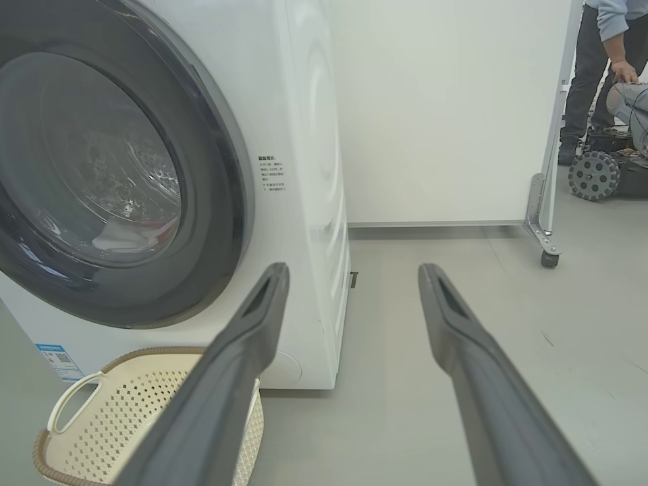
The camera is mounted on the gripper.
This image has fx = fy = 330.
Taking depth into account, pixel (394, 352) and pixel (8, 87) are 31 inches apart.
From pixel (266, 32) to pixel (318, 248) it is 11 inches.
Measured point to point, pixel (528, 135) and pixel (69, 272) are 43 inches apart.
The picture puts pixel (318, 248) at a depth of 20 inches.
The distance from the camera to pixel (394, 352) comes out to 29 inches.
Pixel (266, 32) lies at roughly 14 inches from the camera.
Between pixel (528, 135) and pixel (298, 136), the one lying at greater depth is pixel (528, 135).
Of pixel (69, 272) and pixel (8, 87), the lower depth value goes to pixel (8, 87).
